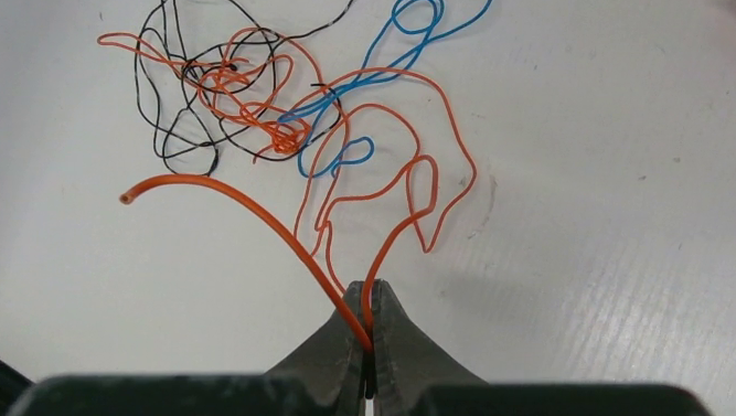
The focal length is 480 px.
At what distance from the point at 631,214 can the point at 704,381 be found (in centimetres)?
8.1

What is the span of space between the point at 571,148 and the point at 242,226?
0.637 feet

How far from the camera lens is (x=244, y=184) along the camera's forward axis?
29.9 cm

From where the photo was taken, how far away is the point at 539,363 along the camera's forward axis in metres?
0.231

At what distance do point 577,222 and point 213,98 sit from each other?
23.4 cm

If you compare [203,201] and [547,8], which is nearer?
[547,8]

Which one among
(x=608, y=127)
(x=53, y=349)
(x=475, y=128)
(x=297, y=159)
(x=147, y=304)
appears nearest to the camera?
(x=608, y=127)

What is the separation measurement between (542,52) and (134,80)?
27.1 centimetres

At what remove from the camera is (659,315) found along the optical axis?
217 millimetres

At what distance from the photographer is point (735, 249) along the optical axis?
211 millimetres

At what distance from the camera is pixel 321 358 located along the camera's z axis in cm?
8.4

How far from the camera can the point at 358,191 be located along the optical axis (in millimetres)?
274

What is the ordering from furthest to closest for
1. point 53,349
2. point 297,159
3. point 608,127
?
point 53,349
point 297,159
point 608,127

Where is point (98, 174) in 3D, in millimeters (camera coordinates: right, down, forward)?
(-193, -24, 340)

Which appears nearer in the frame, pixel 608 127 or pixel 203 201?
pixel 608 127

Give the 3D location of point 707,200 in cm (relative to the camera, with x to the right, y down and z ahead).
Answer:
(15.6, -0.4, 21.7)

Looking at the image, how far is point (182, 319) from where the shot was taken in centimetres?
30.3

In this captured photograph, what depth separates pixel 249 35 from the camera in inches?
12.29

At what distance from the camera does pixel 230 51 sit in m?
0.316

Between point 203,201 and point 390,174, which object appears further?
point 203,201

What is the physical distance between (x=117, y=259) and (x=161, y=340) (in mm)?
66

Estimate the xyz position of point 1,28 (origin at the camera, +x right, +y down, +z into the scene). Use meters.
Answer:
(-0.298, -0.146, 0.392)

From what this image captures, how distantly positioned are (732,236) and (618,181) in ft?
0.176
